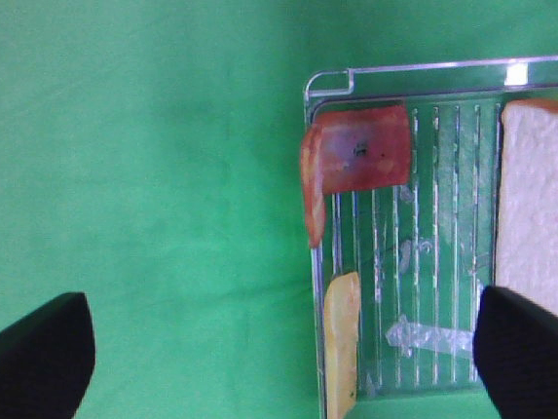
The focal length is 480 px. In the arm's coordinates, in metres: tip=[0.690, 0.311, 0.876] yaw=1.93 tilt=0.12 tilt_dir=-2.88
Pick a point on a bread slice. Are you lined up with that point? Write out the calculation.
Bread slice: pixel (545, 252)
Spot straight below the gripper: (275, 188)
Gap right in the image ≈ 0.125 m
Gap up in the image ≈ -0.017 m
Image right, in the arm's axes = (cos(yaw), sin(yaw)) = (cos(1.93), sin(1.93)) = (-0.352, 0.936)
Image up, in the arm's axes = (-sin(yaw), cos(yaw)) = (-0.936, -0.352)
Move = gap right × image right + gap up × image up = 0.125 × (-0.352, 0.936) + (-0.017) × (-0.936, -0.352) = (-0.028, 0.123) m
New position = tip + move = (0.690, 0.311) + (-0.028, 0.123) = (0.662, 0.434) m
Length of the move = √((-0.028)² + 0.123²) = 0.126 m
Lined up (within 0.02 m)? 0.126 ≥ 0.02, so no
